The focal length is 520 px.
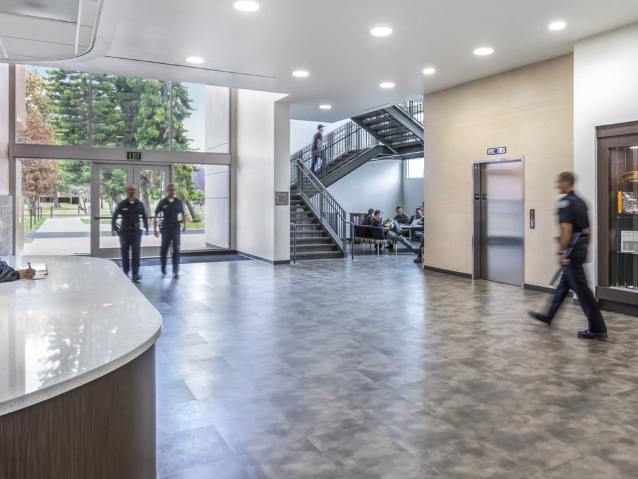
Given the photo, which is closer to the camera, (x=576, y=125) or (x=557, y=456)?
(x=557, y=456)

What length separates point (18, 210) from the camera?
12.1m

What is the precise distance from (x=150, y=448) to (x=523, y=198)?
727 cm

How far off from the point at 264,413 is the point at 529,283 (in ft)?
19.6

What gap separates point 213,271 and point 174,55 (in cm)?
455

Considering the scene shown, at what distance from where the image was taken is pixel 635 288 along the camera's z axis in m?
6.36

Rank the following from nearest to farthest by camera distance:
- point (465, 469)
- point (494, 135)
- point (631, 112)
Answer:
point (465, 469)
point (631, 112)
point (494, 135)

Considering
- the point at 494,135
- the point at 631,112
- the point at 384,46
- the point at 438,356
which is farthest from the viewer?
the point at 494,135

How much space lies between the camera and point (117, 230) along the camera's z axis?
9701mm

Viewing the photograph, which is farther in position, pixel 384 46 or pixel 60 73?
pixel 60 73

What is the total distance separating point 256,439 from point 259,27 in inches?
209

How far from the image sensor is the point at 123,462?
2203 mm

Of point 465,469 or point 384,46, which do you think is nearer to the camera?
point 465,469

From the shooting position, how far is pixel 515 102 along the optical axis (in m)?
8.33

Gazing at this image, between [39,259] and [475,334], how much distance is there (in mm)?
4601

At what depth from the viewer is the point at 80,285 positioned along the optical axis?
396 cm

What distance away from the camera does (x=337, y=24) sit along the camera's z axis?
6.58m

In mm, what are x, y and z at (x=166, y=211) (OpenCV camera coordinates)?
(-2871, -567, 10237)

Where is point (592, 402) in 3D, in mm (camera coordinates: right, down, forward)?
(2017, 1193, 3675)

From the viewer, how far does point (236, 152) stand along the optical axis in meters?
14.4

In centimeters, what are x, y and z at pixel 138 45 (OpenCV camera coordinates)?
(-261, -284, 772)

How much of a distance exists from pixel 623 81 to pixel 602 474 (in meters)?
5.29

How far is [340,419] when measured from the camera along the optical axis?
3577 mm
